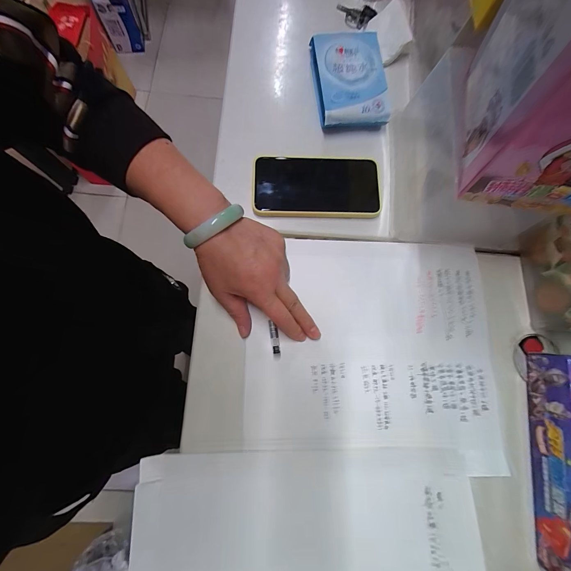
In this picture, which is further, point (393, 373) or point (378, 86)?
point (378, 86)

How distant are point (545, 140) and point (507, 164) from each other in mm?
24

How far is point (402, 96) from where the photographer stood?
1.430 feet

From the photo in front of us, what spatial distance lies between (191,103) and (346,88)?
124.9 centimetres

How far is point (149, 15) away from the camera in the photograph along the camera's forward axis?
3.889ft

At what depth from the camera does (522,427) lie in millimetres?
301

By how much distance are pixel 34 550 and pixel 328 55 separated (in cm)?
142.5

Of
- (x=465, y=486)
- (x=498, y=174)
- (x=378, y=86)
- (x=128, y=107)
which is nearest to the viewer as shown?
(x=498, y=174)

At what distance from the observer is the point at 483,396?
31.0 cm

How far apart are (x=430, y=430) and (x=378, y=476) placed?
0.073m

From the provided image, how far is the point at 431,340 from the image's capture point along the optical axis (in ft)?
1.054

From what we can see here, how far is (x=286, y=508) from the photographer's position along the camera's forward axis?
28.3cm

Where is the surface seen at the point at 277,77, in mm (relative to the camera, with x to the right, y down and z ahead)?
(-12, -289, 389)

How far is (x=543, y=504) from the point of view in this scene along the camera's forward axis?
27.7 cm

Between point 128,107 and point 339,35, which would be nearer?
point 128,107

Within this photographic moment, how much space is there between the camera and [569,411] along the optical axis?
0.268 m

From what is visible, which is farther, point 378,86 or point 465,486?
point 378,86

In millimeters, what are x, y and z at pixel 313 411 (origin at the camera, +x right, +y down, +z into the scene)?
(30, 134, 298)

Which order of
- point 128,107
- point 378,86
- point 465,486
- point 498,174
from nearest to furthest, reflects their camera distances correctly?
point 498,174 < point 128,107 < point 465,486 < point 378,86

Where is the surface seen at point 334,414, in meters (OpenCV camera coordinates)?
(0.053, 0.138, 0.299)

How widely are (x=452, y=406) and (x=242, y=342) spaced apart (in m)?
0.241

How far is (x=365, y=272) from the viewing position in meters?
0.339

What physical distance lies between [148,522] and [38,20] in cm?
42.7
